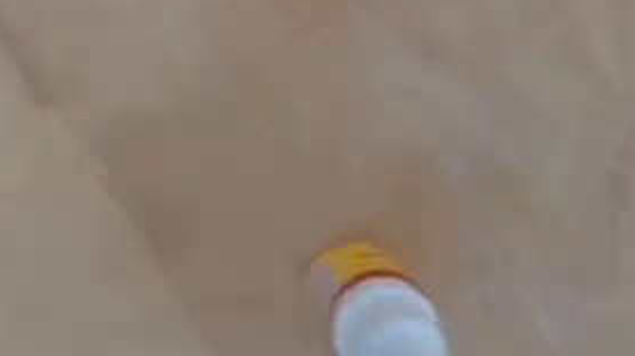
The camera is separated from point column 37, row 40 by 5.6 in.
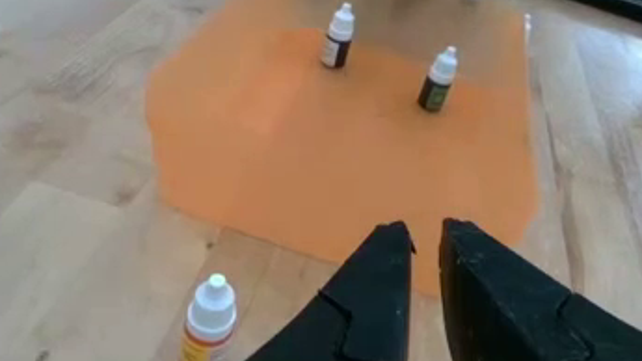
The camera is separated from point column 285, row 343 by 2.5 in.
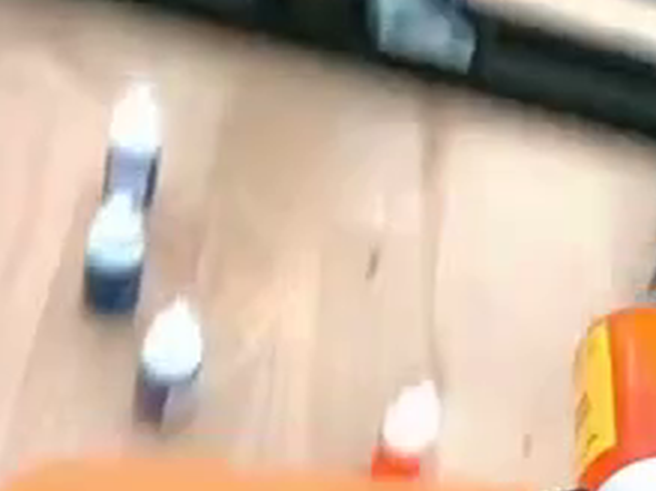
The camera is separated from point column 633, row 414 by 3.8 in.
